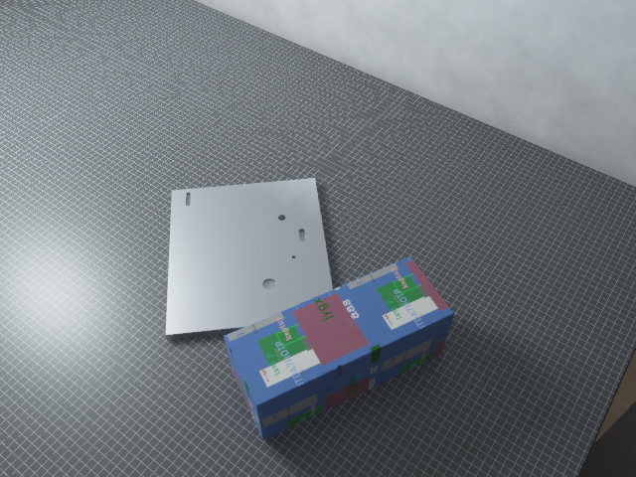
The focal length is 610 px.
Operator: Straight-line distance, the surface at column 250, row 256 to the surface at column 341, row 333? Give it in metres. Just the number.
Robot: 0.186
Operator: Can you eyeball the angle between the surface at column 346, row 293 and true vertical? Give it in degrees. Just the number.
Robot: 90
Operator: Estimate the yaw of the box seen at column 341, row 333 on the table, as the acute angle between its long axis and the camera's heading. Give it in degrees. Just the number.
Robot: 63
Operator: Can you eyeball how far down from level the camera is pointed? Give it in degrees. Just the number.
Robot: 51
